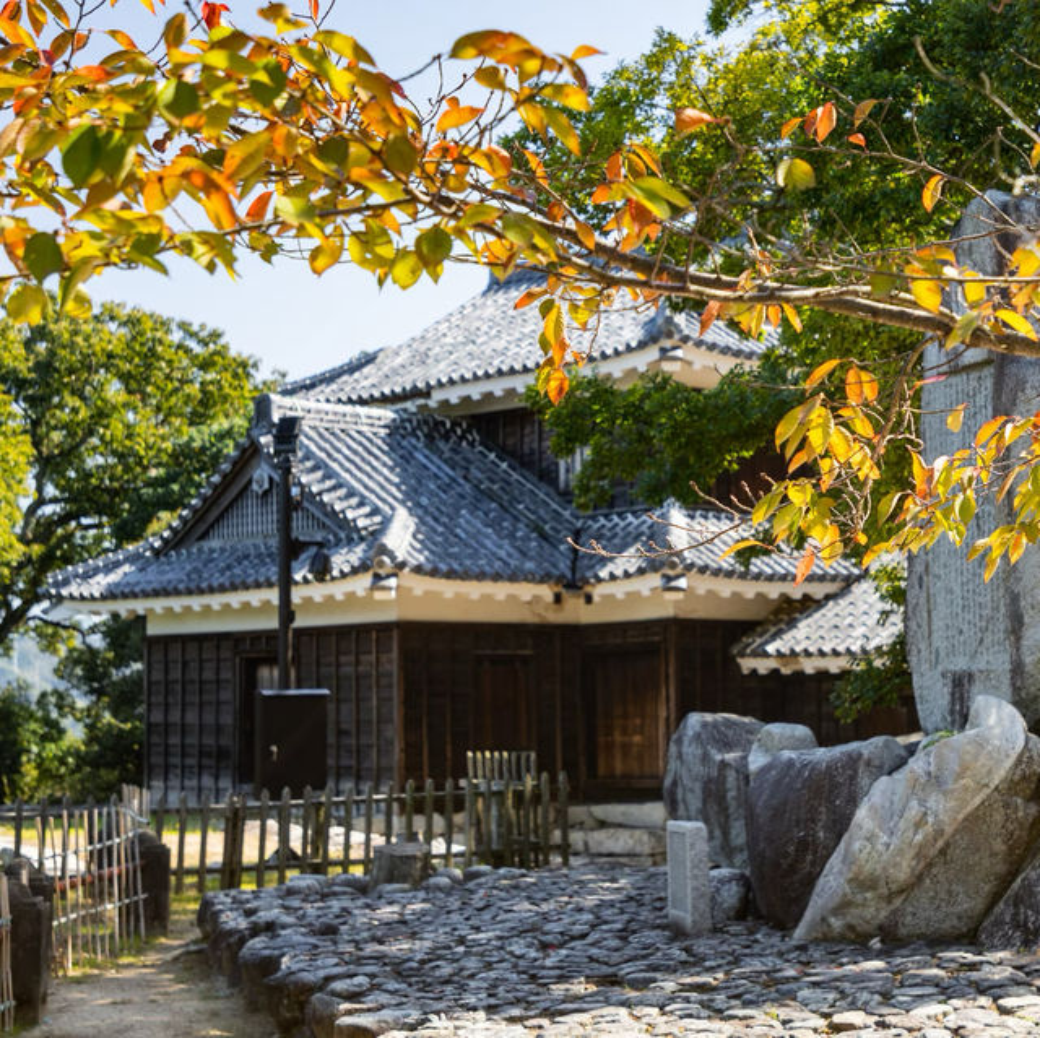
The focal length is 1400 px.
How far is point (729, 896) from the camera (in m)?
9.312
